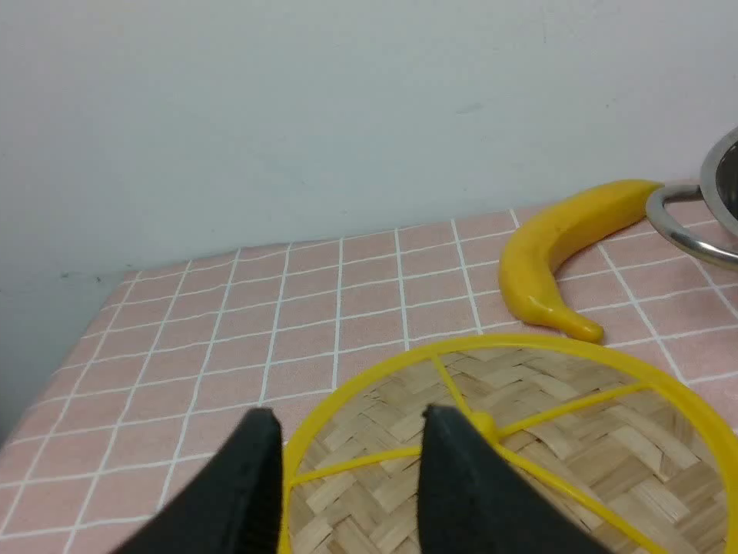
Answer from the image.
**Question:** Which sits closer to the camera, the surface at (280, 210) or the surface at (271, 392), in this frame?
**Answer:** The surface at (271, 392).

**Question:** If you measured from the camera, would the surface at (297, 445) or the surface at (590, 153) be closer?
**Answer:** Looks like the surface at (297, 445).

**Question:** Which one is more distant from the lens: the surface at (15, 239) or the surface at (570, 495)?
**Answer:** The surface at (15, 239), I'd say.

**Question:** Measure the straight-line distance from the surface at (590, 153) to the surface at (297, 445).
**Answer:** 343 millimeters or so.

